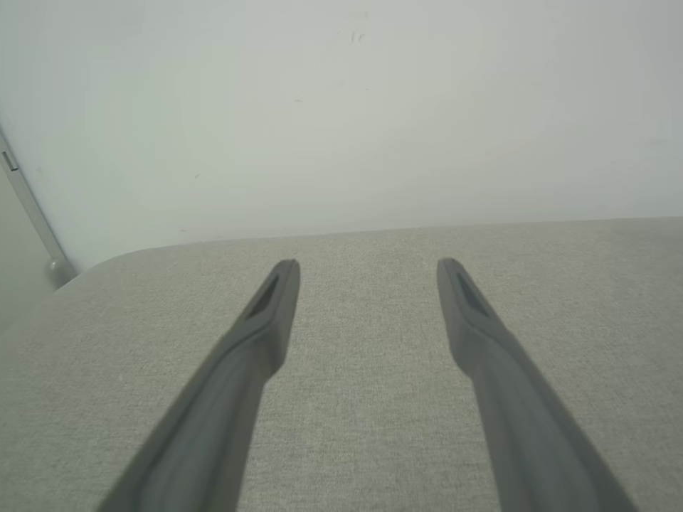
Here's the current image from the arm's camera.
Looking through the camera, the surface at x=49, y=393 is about 29.2 centimeters away.
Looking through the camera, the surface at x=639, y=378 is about 22.1 centimeters away.
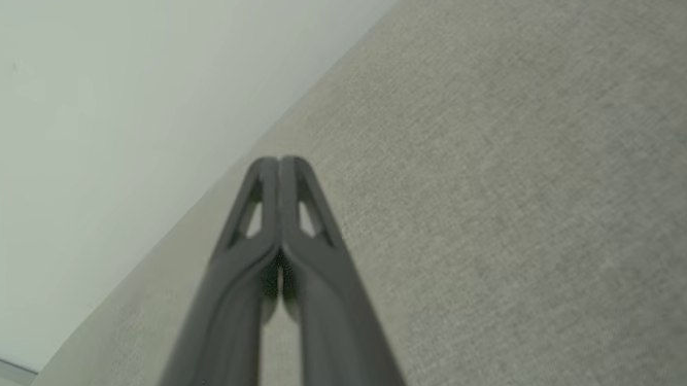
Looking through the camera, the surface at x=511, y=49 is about 26.9 centimeters away.
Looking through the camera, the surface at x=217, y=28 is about 61.0 centimeters away.
